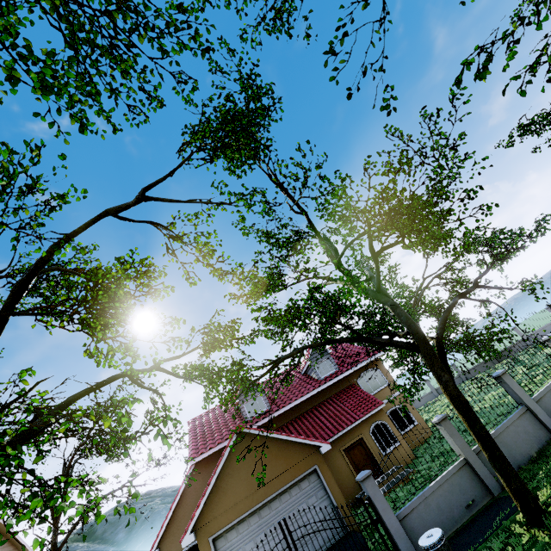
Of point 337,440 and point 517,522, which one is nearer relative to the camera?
point 517,522

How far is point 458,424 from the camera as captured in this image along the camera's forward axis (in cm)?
1761

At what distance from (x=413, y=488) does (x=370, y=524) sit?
2.51 meters

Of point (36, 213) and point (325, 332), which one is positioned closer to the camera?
point (36, 213)

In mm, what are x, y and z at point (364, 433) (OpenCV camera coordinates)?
(5524, 9793, 17078)

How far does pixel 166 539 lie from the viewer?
15.1m

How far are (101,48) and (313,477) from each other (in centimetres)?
1647

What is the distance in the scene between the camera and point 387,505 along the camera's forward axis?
28.2 ft

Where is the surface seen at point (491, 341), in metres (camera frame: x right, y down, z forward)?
(23.55, 7.19, 30.08)

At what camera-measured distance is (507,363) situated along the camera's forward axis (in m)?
29.0

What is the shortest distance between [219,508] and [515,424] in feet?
39.9

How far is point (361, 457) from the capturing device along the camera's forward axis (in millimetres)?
16391

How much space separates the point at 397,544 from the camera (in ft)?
26.6

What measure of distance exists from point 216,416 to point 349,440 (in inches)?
409

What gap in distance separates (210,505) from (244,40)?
17459mm

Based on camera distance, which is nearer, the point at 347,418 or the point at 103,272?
the point at 103,272

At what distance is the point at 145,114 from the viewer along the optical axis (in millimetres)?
8391

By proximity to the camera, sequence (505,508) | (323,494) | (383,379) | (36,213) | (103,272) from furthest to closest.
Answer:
(383,379) → (323,494) → (103,272) → (505,508) → (36,213)

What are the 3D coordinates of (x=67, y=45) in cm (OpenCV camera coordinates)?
(-456, -505, 604)

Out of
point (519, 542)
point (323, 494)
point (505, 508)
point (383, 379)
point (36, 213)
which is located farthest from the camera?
point (383, 379)

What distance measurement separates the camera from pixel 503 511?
26.4 feet

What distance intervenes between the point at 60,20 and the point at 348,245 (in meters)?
10.2

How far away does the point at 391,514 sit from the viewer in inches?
334
